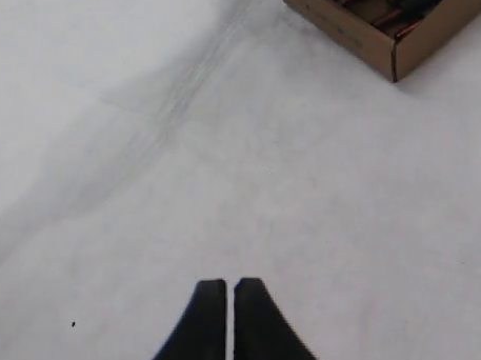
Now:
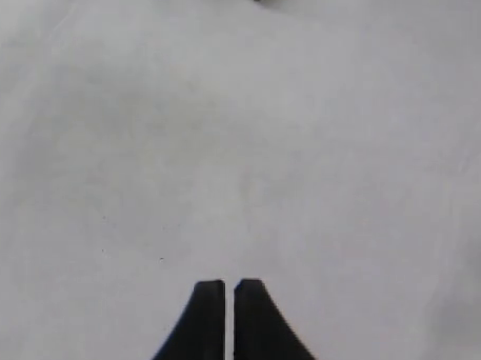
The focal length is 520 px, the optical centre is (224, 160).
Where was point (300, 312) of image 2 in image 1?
out of view
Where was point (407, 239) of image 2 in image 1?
out of view
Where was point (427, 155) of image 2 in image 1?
out of view
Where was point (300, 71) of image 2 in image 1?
[439, 174]
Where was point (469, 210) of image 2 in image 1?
out of view
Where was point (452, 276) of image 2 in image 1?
out of view
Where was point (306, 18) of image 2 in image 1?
[454, 109]
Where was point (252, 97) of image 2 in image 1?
[376, 197]
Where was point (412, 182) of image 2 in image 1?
out of view
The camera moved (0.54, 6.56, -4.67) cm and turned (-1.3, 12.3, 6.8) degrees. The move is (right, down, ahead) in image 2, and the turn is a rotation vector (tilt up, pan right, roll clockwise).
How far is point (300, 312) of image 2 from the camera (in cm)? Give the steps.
In image 1: out of view, so can't triangulate
Depth by eye ~ 38.5 cm
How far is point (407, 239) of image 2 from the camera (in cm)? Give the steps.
In image 1: out of view, so can't triangulate
Depth by eye ~ 39.1 cm
